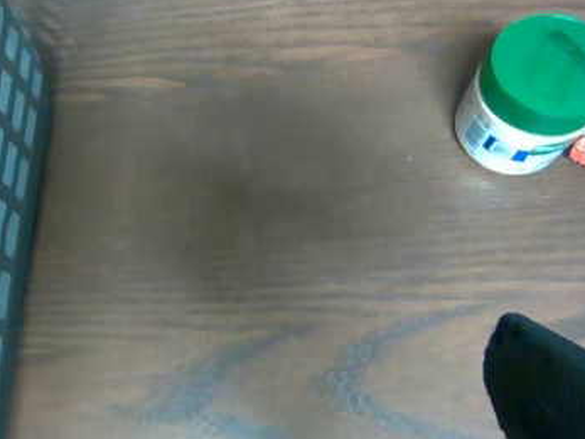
(1) distance gripper fingertips→the jar? (Unit: cm)
Solution: 26.6 centimetres
